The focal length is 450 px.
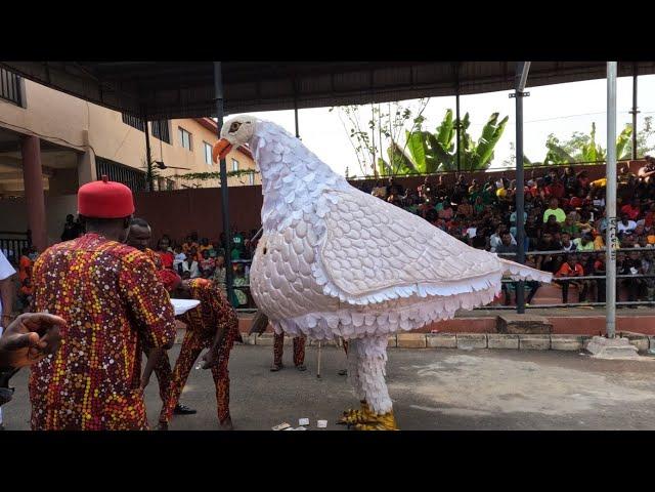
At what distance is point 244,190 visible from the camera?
11.0 metres

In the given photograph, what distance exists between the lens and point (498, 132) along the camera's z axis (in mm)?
12703

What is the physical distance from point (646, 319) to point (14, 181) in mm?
17220

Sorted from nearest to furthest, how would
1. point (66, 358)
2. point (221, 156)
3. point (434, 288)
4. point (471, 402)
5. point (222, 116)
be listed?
point (66, 358), point (434, 288), point (221, 156), point (471, 402), point (222, 116)

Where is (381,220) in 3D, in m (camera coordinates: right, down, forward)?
(0.32, -0.15, 2.70)

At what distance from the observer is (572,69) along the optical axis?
8961 mm

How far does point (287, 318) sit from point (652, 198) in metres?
9.38

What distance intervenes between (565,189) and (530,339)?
19.0ft

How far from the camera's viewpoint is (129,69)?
28.9 feet

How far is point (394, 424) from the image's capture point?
118 inches

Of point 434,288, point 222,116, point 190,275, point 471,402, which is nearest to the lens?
point 434,288

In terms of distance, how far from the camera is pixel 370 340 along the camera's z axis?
9.41 feet

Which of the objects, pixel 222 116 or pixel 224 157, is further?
pixel 222 116

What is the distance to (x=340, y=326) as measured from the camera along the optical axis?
2.64 metres

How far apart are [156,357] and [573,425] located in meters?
3.07

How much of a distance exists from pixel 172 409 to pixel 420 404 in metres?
2.04

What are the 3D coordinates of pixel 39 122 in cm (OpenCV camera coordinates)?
(-606, -259, 948)

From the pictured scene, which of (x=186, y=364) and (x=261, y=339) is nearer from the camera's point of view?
(x=186, y=364)

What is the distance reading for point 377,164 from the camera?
16.2 meters

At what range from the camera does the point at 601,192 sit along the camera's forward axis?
952 centimetres

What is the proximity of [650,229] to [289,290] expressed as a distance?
784 cm

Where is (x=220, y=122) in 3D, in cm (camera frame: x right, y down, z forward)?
(-143, -165, 602)

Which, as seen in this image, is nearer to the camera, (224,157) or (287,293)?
(287,293)
